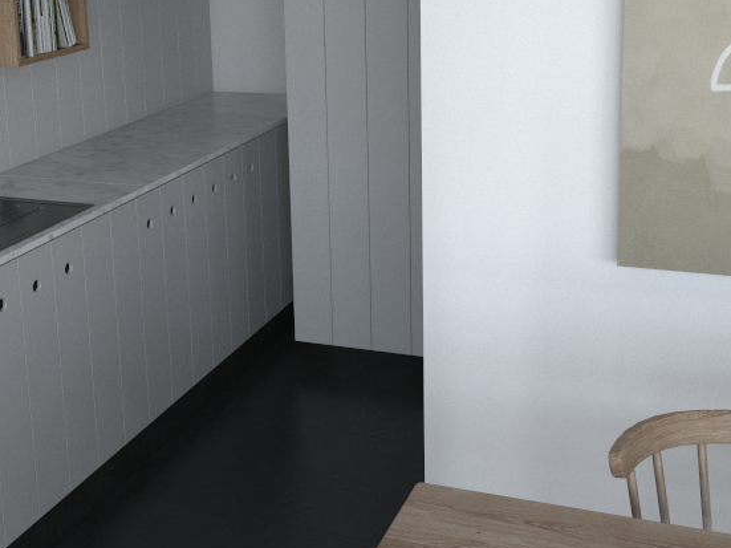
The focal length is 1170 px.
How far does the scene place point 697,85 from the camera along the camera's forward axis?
2.48m

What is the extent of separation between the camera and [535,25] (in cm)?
261

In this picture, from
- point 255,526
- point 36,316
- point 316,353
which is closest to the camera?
point 36,316

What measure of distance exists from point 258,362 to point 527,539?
293 centimetres

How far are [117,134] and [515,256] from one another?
2.09 meters

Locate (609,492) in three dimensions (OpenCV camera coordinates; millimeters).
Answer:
(579, 514, 2909)

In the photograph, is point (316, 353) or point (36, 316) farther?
point (316, 353)

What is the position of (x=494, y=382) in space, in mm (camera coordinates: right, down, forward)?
(311, 260, 2917)

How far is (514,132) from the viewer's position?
270 centimetres

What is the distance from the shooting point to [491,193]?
2.77m

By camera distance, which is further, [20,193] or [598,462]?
[20,193]

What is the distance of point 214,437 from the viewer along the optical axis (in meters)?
3.97

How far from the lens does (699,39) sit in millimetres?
2449

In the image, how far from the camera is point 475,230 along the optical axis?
2808mm

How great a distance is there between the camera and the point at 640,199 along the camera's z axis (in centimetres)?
260

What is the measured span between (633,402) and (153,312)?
1.61 metres

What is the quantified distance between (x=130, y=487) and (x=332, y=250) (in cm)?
115

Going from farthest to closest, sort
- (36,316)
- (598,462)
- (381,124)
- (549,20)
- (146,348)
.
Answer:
(381,124), (146,348), (36,316), (598,462), (549,20)

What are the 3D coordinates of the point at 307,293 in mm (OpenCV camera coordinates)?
(-218, 72, 4400)

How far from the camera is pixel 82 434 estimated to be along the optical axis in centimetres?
342

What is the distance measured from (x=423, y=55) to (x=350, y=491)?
1490 millimetres

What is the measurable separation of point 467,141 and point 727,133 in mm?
578

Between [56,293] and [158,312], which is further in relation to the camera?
[158,312]
